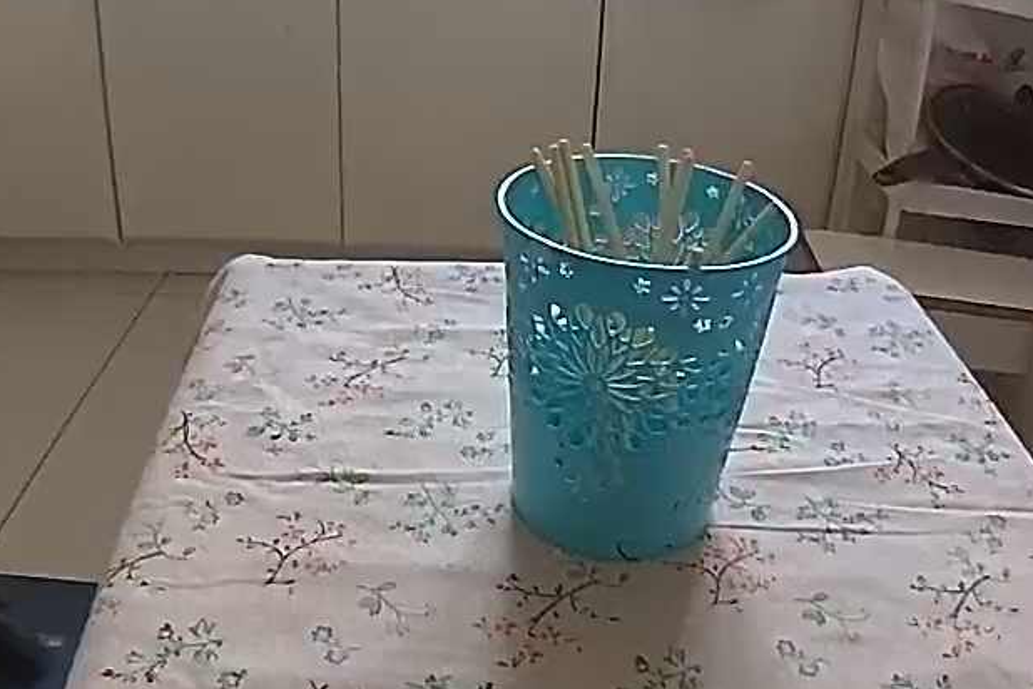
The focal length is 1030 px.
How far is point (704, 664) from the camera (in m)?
0.424
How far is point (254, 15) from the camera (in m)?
1.388
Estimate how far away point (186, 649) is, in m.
0.421
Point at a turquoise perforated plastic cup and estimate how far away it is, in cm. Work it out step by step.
Location: (642, 365)
Opposite edges: (509, 359), (753, 377)
Size in pixels = sqrt((753 - 509)^2 + (377 - 359)^2) = 245 px
Physical size ≈ 10.6 cm
Depth = focal length * physical size / size in pixels = 1030 * 10.6 / 245 = 44.6 cm
